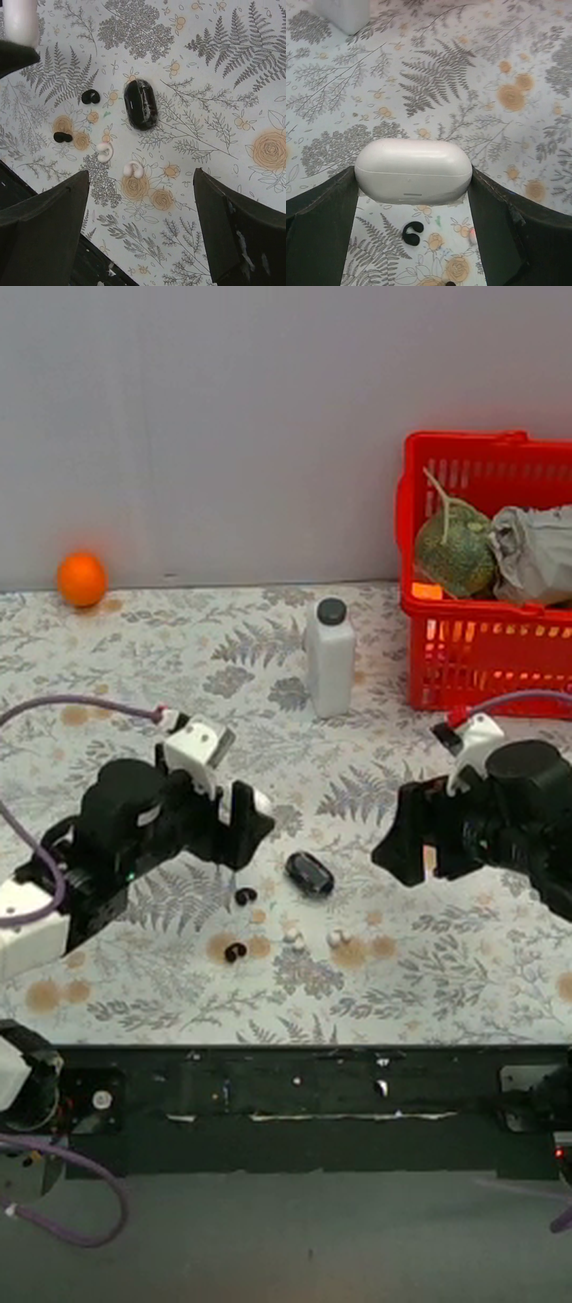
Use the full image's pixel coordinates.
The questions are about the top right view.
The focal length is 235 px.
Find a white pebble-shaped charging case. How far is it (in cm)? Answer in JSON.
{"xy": [413, 171], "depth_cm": 12.4}
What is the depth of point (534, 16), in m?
0.423
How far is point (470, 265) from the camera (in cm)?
27.0
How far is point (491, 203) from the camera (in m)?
0.104
